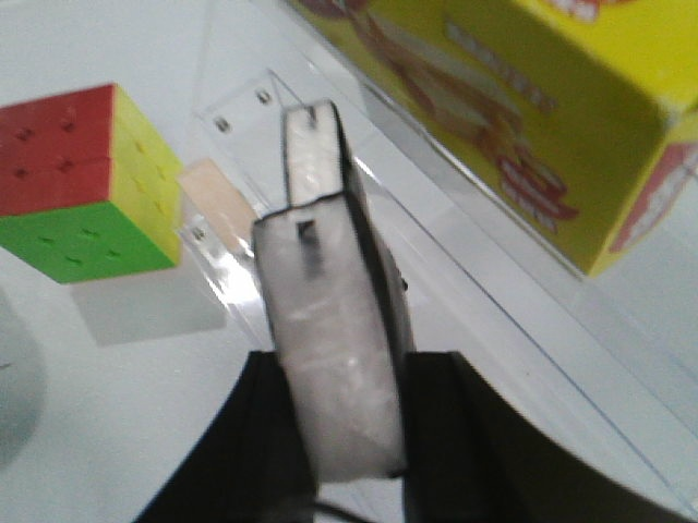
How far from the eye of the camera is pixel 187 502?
0.071 m

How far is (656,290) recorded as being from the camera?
13.38 inches

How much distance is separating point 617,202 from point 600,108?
0.034 meters

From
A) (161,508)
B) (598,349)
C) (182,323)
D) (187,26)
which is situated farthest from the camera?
(187,26)

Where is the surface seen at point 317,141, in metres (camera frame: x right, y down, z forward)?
(-0.006, -0.022, 0.110)

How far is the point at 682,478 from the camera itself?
0.957 ft

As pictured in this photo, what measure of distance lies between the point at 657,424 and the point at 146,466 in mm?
303

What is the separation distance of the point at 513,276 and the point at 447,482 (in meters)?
0.299

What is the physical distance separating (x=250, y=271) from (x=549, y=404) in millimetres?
212

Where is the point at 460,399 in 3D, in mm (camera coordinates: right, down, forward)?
(20, 26, 94)

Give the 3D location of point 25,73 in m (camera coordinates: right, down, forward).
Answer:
(-0.305, -0.167, 0.516)

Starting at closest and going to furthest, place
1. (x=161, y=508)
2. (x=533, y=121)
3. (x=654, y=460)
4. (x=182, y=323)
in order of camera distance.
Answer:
(x=161, y=508) < (x=533, y=121) < (x=654, y=460) < (x=182, y=323)

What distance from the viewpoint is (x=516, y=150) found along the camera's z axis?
183mm

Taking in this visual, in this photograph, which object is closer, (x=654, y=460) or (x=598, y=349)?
(x=654, y=460)

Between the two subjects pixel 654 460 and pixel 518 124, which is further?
pixel 654 460

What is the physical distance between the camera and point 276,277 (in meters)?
0.093

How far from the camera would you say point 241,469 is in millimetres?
77

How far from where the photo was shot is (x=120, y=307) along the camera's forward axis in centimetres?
38.8

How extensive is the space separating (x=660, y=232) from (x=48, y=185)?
38.7 centimetres

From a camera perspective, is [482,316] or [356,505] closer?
[356,505]

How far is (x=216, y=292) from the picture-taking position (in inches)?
15.05

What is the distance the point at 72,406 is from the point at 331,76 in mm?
321

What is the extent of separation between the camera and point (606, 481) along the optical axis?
0.242 feet
